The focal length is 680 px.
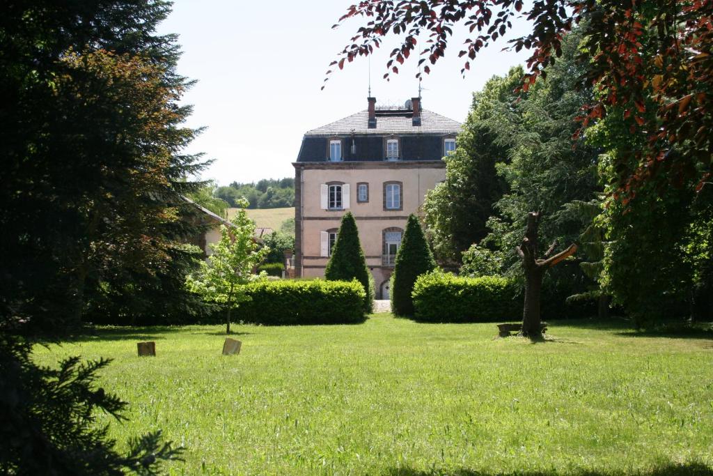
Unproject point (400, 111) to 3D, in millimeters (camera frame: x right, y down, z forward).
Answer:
(3160, -9058, 48844)

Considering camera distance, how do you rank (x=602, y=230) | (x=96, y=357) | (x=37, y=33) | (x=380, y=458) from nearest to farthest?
(x=37, y=33) → (x=380, y=458) → (x=96, y=357) → (x=602, y=230)

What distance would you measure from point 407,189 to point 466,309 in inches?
769

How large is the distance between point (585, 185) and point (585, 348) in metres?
14.1

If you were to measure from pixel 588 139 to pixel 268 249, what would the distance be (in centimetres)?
1067

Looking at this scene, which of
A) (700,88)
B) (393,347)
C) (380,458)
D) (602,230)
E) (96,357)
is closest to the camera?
(380,458)

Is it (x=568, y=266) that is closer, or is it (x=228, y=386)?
(x=228, y=386)

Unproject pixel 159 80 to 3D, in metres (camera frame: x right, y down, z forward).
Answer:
(-6.64, -5.31, 23.06)

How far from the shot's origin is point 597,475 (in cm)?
520

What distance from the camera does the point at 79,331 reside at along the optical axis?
3.46 metres

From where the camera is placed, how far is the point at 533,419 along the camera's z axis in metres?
6.98

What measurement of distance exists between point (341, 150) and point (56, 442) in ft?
142

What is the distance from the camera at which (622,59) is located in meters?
5.97

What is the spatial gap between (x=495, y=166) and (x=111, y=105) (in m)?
30.1

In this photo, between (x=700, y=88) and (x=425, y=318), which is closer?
(x=700, y=88)

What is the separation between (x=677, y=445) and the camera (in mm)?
5992

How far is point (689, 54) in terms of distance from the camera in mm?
6199

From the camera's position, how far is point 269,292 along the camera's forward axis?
27328 millimetres

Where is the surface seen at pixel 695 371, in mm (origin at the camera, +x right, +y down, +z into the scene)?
(5255, 2063, 10602)

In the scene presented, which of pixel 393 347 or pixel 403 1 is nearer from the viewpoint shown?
pixel 403 1

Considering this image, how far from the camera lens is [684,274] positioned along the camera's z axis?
18766 millimetres

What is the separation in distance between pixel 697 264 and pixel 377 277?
91.9ft

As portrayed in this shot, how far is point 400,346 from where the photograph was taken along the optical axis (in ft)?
52.5
